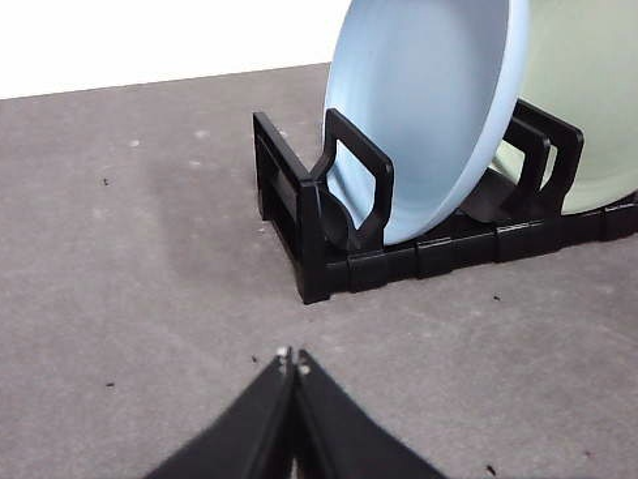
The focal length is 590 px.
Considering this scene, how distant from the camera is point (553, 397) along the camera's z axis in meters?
0.282

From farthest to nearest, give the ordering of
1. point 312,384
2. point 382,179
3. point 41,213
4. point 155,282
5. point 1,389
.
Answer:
point 41,213
point 155,282
point 382,179
point 1,389
point 312,384

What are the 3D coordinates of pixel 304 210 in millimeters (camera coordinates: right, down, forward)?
(-8, -15, 317)

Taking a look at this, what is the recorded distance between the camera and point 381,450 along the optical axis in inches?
3.37

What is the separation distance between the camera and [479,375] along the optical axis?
294mm

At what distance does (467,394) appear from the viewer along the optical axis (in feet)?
0.931

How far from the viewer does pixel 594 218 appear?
388 mm

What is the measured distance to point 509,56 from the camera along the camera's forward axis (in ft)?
0.910

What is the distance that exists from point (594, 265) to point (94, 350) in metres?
0.299

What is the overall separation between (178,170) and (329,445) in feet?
1.456

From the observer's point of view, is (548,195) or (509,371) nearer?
(509,371)

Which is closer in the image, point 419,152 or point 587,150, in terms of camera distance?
point 419,152

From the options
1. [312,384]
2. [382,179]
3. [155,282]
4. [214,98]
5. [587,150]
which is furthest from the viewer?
[214,98]

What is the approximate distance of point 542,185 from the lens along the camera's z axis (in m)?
0.378

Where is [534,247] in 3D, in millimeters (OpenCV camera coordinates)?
(135, 5, 381)

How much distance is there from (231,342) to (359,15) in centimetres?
24.9

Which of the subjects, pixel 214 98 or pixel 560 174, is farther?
pixel 214 98

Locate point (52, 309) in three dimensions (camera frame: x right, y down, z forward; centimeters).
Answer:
(-15.5, 4.1, 33.9)

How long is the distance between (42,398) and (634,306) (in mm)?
317

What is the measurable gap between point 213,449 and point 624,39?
414mm

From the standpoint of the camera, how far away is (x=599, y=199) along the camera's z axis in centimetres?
37.6

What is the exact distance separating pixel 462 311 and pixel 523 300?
1.47 inches

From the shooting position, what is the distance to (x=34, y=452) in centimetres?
25.4
